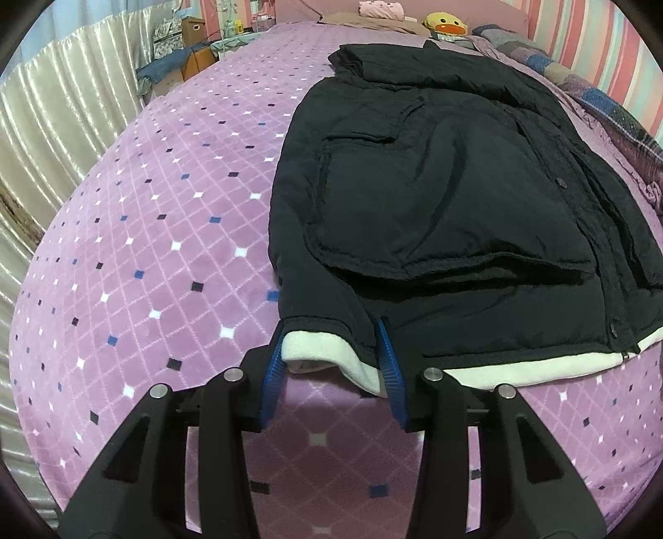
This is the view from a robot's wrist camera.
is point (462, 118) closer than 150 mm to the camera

no

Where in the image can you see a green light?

There isn't a green light in this view.

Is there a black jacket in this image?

yes

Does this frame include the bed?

yes

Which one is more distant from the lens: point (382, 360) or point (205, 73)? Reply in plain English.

In this photo, of point (382, 360) and point (205, 73), the more distant one is point (205, 73).

